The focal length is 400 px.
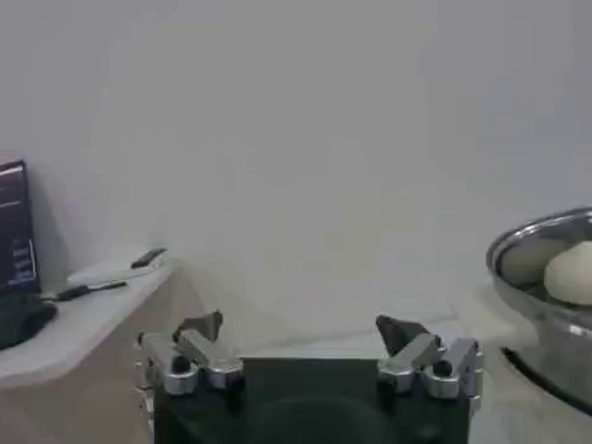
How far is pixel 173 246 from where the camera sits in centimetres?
74.8

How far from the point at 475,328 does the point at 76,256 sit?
29.06 inches

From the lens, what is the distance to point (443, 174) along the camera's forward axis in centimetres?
65.8

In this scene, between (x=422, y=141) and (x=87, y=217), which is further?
(x=87, y=217)

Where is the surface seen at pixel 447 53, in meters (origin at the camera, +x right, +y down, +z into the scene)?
(0.233, -0.258, 0.618)

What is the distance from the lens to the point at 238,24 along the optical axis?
0.654 metres

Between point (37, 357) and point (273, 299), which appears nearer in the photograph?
point (37, 357)

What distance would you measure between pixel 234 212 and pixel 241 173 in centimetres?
7.3

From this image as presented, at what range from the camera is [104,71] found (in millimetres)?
700

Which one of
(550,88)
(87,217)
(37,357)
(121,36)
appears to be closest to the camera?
(37,357)

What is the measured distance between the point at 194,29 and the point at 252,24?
0.329 ft

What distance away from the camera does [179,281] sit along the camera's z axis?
75.7 centimetres

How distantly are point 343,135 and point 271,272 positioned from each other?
273mm

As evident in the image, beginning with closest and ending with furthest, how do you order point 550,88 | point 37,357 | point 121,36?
point 37,357, point 550,88, point 121,36

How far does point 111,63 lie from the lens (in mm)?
696

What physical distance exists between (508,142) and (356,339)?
1.351ft

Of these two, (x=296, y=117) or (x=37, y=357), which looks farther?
(x=296, y=117)

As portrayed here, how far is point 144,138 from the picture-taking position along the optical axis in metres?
0.715

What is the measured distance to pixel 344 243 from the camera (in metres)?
0.705

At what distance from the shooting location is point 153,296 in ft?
2.521

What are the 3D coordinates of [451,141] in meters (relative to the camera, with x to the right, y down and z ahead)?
(0.249, -0.128, 0.646)

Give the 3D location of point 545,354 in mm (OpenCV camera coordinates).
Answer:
(182, 97, 293)

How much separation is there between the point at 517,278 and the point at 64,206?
76.8 centimetres
